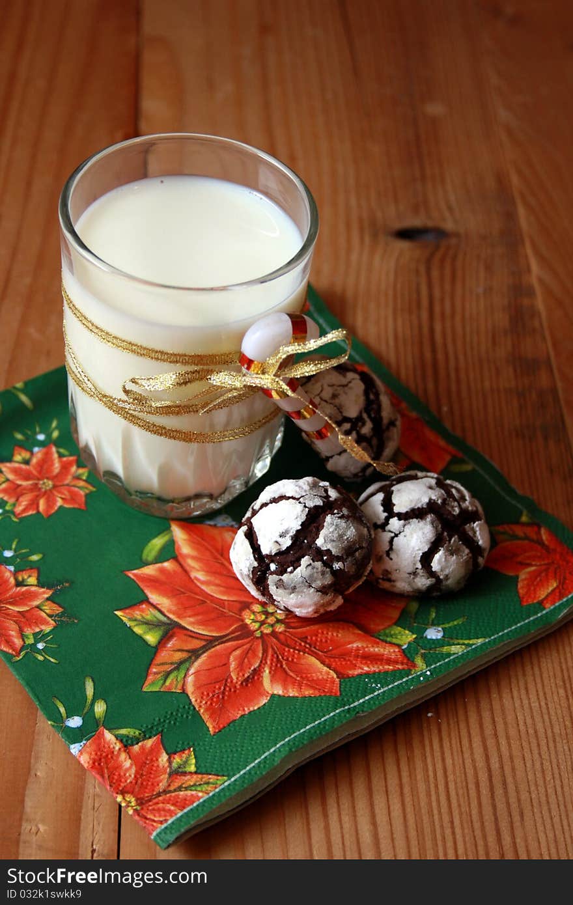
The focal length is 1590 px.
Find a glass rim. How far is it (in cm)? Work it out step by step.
Position in the image: (167, 286)
Opposite edges: (58, 206), (317, 222)
Size in the image = √((317 - 58)² + (222 - 206)²) = 259 px
Physical size ≈ 7.2 cm
Depth = focal length · physical size / size in the image = 1590 · 7.2 / 259 = 44.2 cm
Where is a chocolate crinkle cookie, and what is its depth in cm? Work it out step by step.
Position in the image: (301, 547)
Opposite edges: (236, 572), (366, 521)
Size in the image = √((366 - 236)² + (572 - 521)²) = 140 px
Physical size ≈ 3.9 cm
Depth = focal length · physical size / size in the image = 1590 · 3.9 / 140 = 44.3 cm
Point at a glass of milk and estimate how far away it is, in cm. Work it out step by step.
Position in the image: (176, 297)
Opposite edges: (157, 514), (193, 137)
Size in the image = √((193 - 157)² + (514 - 137)²) = 379 px
Physical size ≈ 11.0 cm
Depth = focal length · physical size / size in the image = 1590 · 11.0 / 379 = 46.1 cm
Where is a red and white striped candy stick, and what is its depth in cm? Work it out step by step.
Position in the image: (299, 403)
Opposite edges: (264, 317), (326, 454)
Size in the image = √((326 - 264)² + (454 - 317)²) = 150 px
Physical size ≈ 4.2 cm
Depth = focal length · physical size / size in the image = 1590 · 4.2 / 150 = 44.5 cm
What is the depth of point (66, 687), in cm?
44.4
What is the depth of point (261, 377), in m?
0.443
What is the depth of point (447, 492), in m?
0.467
